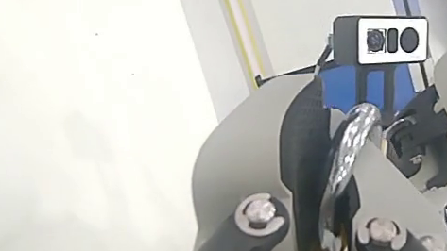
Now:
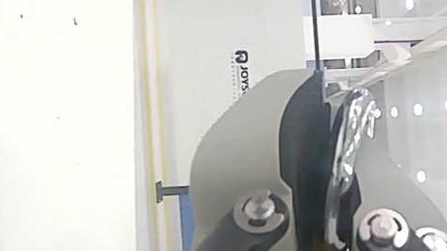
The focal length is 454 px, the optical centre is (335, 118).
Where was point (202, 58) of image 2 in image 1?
out of view
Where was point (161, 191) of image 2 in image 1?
[260, 82]
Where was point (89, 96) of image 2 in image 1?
[127, 6]
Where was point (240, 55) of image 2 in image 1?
out of view
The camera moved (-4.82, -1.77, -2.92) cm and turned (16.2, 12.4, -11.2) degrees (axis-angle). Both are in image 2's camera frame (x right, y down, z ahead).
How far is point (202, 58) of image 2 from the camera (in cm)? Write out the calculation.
Match in image 1: out of view, so can't triangulate
Depth ≈ 308.1 cm
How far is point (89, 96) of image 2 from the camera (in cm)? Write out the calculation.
Match in image 1: (127, 6)
Lens distortion: too large to triangulate
Depth ≈ 48.0 cm
